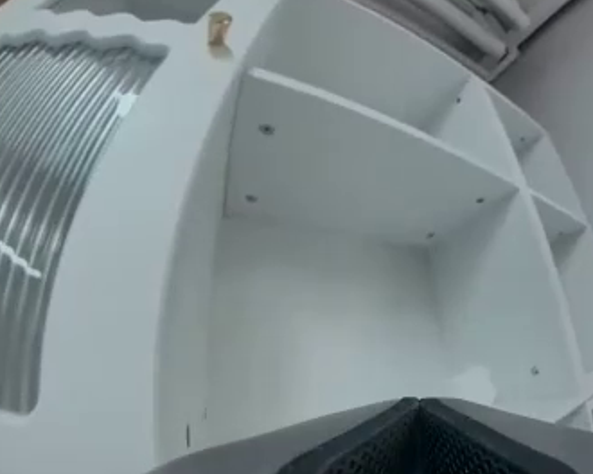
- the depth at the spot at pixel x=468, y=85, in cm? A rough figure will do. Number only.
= 46
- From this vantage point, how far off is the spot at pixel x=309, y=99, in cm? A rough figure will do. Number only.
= 25
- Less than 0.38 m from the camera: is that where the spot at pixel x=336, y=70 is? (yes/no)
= No.
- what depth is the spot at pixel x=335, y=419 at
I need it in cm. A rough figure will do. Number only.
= 8
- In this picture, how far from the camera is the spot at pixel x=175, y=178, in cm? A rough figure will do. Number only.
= 15
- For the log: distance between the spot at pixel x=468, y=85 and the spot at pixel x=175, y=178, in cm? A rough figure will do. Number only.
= 59
